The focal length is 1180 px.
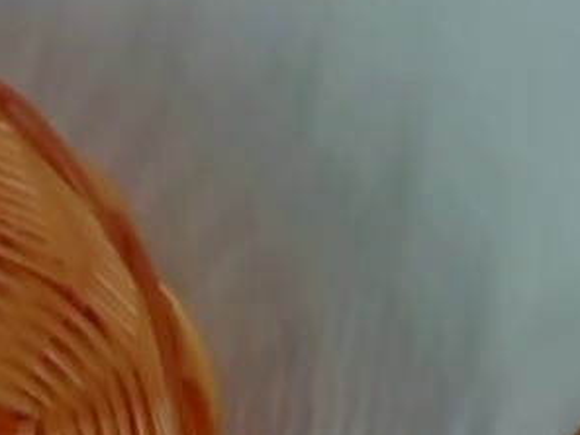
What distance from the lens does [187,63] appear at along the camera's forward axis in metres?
0.25

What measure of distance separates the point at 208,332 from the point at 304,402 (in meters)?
0.03

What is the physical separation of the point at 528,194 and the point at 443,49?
0.03m

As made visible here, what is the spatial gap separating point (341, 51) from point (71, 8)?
0.202ft

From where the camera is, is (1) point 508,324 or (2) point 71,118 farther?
(2) point 71,118

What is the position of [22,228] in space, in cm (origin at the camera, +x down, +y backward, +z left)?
(0.2, -24.0, 5.2)

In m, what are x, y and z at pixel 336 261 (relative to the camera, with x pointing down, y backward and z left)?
(0.009, -0.231, -0.009)

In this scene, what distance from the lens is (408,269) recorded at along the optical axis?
0.742 feet

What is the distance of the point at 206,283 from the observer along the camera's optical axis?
24.0 cm

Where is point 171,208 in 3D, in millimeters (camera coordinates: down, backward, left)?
(-2, -245, 24)

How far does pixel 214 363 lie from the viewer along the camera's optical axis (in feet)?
0.78

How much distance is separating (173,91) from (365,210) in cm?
4.9

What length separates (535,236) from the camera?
0.716 ft

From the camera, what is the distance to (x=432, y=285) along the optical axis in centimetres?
22.4

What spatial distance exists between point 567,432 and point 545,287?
27 mm

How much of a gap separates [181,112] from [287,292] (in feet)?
0.15

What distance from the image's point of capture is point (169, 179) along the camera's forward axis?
0.25 m

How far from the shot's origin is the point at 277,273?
235 mm

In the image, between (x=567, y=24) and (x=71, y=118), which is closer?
(x=567, y=24)

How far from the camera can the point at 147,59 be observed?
25.3 cm

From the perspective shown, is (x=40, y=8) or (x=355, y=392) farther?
(x=40, y=8)
